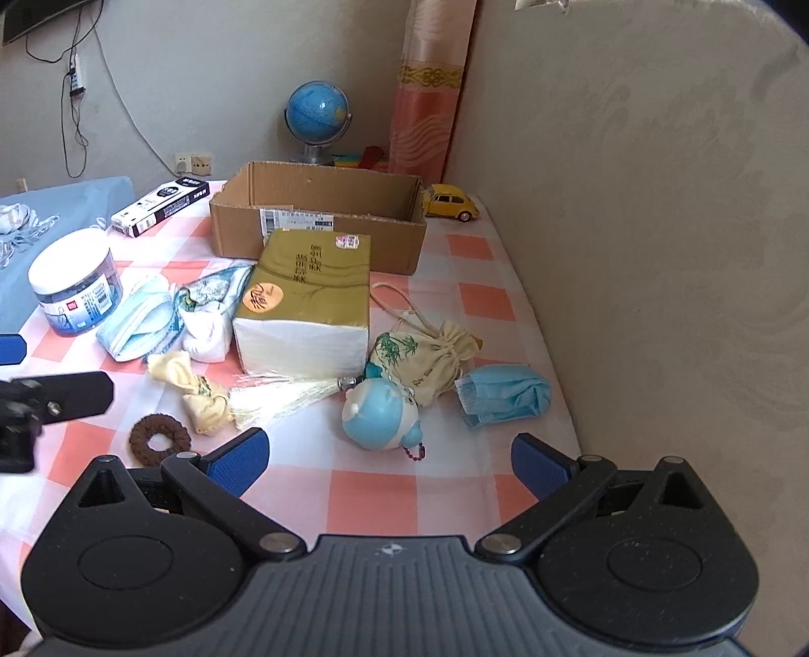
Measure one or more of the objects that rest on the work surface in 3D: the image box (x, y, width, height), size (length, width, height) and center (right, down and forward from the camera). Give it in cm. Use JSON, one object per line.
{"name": "blue round toy", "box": [342, 378, 81, 72], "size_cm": [5.0, 3.4, 4.5], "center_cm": [-1.5, 6.3, 23.9]}
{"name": "cream fabric scrunchie", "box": [148, 351, 85, 84], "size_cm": [7.1, 3.3, 4.0], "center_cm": [-14.9, 4.5, 23.4]}

